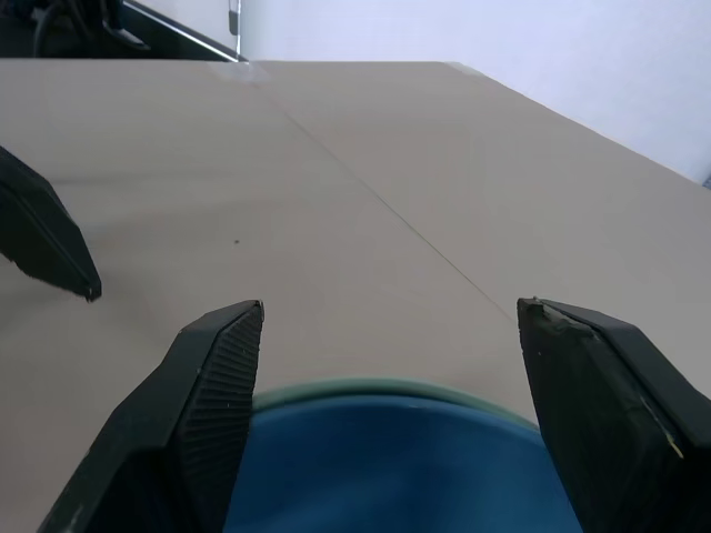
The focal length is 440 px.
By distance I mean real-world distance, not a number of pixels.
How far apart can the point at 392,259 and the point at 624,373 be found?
239 millimetres

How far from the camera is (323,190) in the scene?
351mm

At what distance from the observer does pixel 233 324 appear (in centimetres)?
8.3

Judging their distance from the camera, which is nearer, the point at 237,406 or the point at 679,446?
the point at 679,446

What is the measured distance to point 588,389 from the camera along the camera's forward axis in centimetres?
7.1

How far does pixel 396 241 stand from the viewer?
1.048ft

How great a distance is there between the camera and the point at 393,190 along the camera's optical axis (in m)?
0.375

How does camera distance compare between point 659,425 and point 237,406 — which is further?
point 237,406

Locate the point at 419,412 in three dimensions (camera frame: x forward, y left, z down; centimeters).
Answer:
(11.0, -1.8, 3.7)

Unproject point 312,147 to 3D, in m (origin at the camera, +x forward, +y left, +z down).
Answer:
(0.402, 0.034, -0.109)

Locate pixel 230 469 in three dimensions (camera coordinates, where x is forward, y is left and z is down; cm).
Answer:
(7.5, 2.1, 3.5)

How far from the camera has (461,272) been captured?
310 millimetres

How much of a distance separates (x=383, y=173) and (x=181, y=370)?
13.54 inches

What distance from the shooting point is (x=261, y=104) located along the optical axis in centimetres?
44.7

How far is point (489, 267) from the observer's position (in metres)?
0.322

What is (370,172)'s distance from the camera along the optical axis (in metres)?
0.388

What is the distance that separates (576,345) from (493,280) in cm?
24.5

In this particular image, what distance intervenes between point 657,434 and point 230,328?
0.068 m
